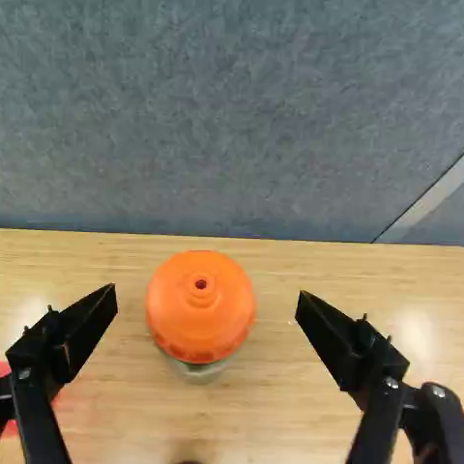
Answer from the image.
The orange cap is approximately 67mm in width.
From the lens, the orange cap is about 126mm away.
